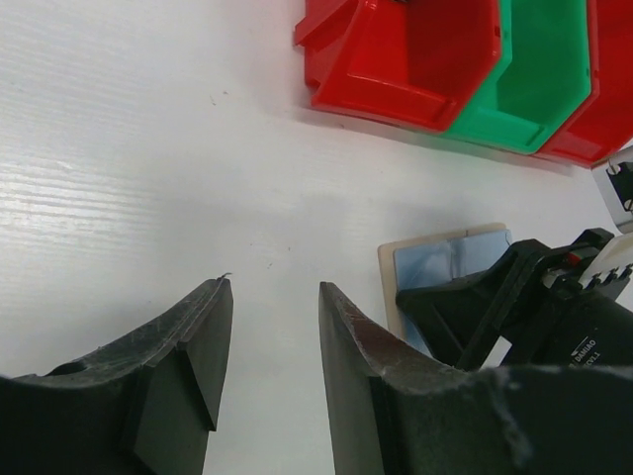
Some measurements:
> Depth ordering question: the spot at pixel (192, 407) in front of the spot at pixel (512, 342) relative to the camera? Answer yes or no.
Yes.
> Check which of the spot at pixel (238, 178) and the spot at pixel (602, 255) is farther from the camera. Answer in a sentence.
Between the spot at pixel (238, 178) and the spot at pixel (602, 255), the object deeper in the scene is the spot at pixel (238, 178).
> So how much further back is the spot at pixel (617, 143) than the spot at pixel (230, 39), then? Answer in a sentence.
Compared with the spot at pixel (230, 39), the spot at pixel (617, 143) is farther from the lens by 18.4 centimeters.
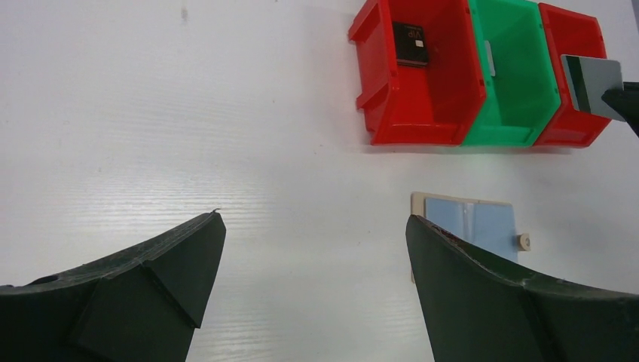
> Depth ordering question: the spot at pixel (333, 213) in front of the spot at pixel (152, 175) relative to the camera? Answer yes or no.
No.
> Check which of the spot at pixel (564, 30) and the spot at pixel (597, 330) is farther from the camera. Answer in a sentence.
Between the spot at pixel (564, 30) and the spot at pixel (597, 330), the object deeper in the scene is the spot at pixel (564, 30).
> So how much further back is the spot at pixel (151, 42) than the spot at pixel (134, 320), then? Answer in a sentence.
Compared with the spot at pixel (134, 320), the spot at pixel (151, 42) is farther from the lens by 23.4 centimeters.
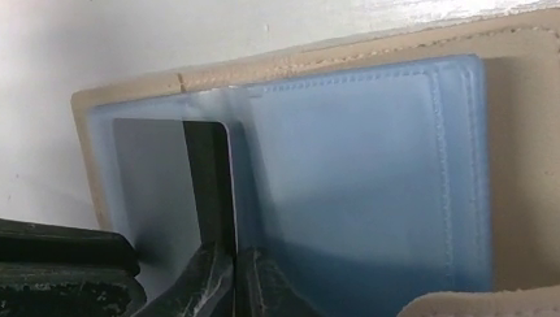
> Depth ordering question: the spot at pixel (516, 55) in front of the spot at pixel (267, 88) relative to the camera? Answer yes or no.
Yes.
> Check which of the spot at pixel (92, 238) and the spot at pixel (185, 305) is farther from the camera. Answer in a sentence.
Between the spot at pixel (92, 238) and the spot at pixel (185, 305), the object deeper in the scene is the spot at pixel (92, 238).
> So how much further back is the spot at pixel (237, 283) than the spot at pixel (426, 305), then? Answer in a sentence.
Compared with the spot at pixel (426, 305), the spot at pixel (237, 283) is farther from the lens by 2.8 centimeters.
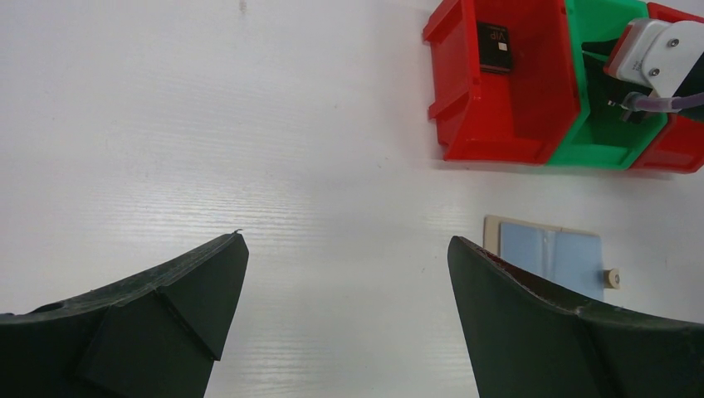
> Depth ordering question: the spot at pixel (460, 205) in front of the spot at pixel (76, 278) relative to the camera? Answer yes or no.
No.
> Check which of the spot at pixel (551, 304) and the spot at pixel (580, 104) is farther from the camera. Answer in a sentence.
Between the spot at pixel (551, 304) and the spot at pixel (580, 104), the object deeper in the scene is the spot at pixel (580, 104).
